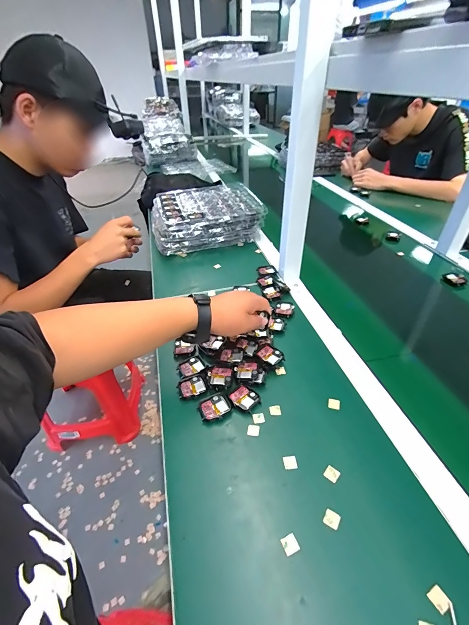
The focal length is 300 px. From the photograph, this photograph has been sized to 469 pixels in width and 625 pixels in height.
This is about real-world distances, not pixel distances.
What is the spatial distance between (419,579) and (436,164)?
1450 mm

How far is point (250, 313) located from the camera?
1.530 feet

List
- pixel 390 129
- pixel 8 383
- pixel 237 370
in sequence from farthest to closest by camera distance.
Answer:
pixel 390 129 → pixel 237 370 → pixel 8 383

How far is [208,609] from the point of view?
0.938 feet

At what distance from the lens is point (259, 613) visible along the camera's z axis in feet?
0.93

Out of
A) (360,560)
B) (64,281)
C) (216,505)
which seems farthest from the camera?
(64,281)

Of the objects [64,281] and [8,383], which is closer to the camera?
[8,383]

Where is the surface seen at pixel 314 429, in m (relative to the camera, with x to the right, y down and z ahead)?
(0.112, 0.163, 0.422)

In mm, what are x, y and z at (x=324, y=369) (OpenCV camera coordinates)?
(150, 95, 500)

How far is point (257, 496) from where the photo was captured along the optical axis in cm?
35.6

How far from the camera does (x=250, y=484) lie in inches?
14.43

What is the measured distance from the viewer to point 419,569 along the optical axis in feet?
0.98

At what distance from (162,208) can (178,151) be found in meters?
0.93

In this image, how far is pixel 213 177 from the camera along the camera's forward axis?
1423 millimetres

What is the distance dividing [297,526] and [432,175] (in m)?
1.47

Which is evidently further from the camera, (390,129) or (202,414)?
(390,129)

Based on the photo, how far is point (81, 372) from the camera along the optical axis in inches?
15.14

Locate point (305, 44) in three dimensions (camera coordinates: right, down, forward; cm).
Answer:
(10.6, -40.2, 45.1)

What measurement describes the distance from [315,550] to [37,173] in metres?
0.91

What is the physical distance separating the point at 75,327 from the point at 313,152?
49.5 centimetres

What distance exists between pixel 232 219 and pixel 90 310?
1.736 ft

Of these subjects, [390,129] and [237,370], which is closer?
[237,370]

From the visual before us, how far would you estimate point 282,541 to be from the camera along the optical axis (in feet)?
1.05
